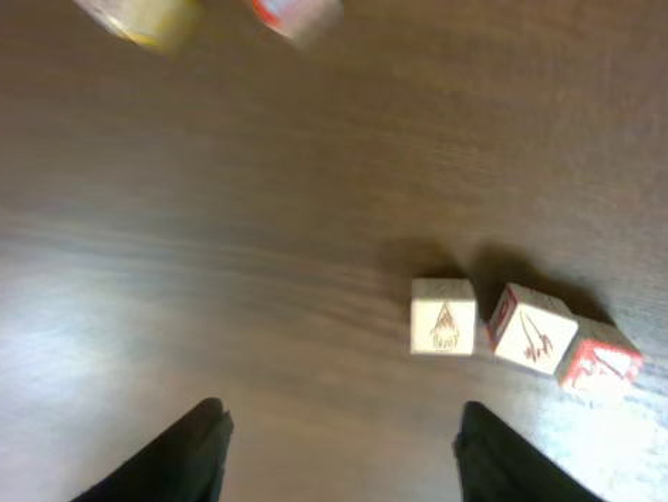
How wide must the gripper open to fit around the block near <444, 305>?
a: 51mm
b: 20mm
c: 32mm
c

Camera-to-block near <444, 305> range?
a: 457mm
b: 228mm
b

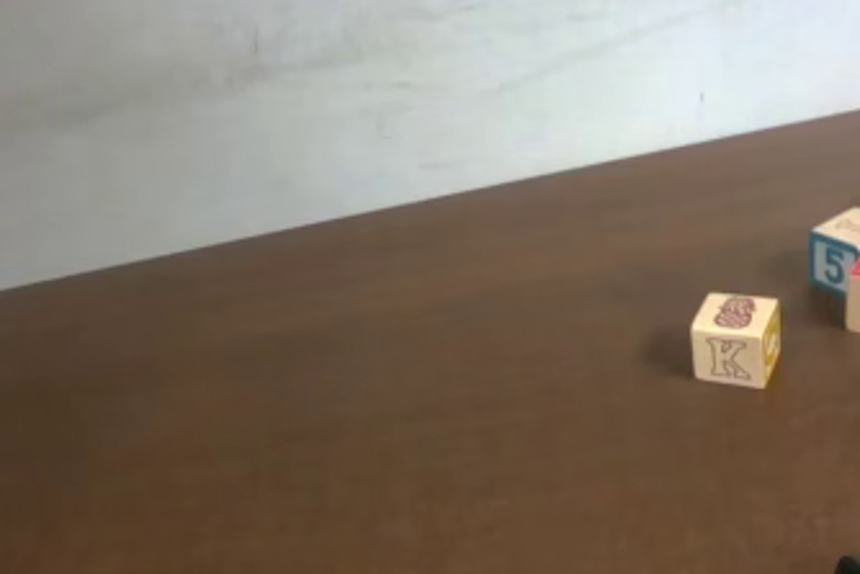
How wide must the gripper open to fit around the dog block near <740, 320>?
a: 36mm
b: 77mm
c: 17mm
a

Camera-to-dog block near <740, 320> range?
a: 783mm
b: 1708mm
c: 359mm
c

